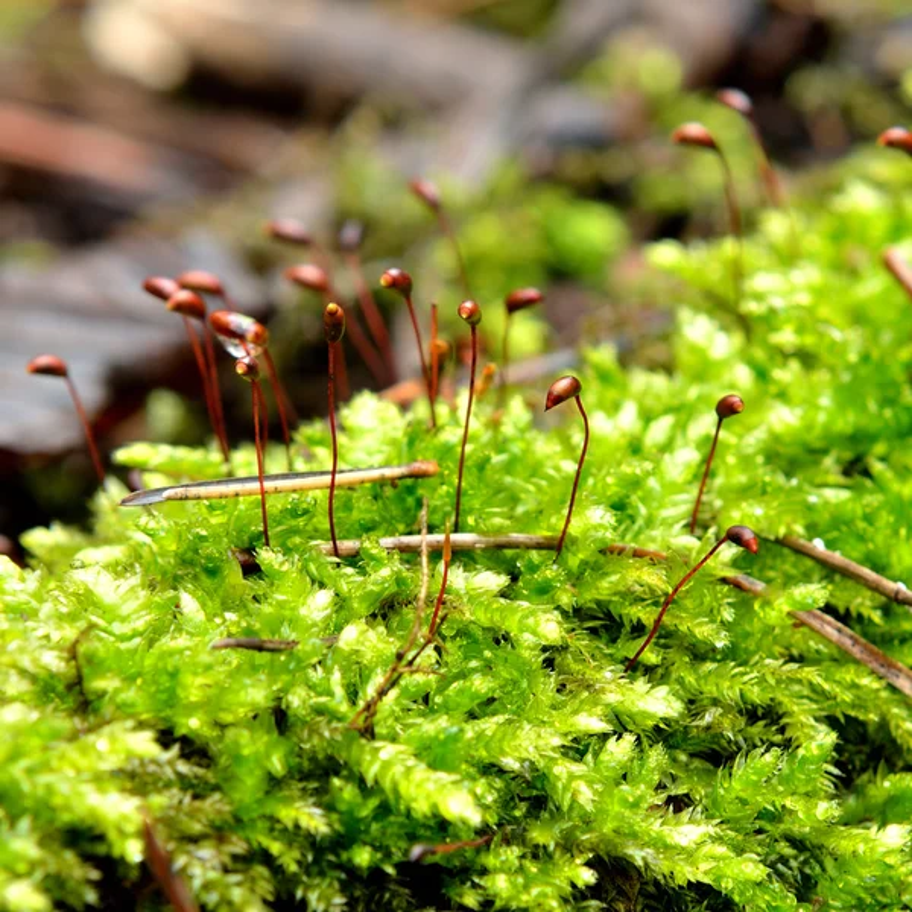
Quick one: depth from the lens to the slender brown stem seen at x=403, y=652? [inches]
4

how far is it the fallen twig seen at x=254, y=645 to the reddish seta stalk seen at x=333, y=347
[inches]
1

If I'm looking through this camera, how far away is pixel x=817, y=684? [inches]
5

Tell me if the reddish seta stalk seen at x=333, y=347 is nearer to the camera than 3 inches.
nope

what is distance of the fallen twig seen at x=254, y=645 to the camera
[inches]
4

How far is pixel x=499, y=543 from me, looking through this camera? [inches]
5

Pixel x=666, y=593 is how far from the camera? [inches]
5

